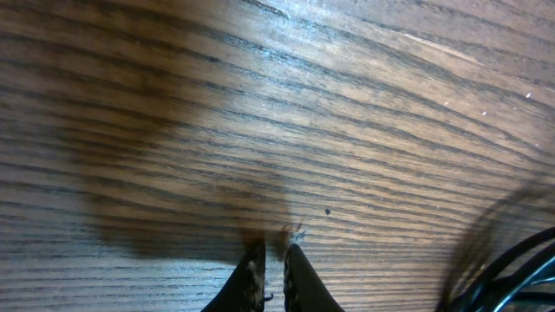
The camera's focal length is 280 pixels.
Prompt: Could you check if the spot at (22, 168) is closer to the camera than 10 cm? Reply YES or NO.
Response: YES

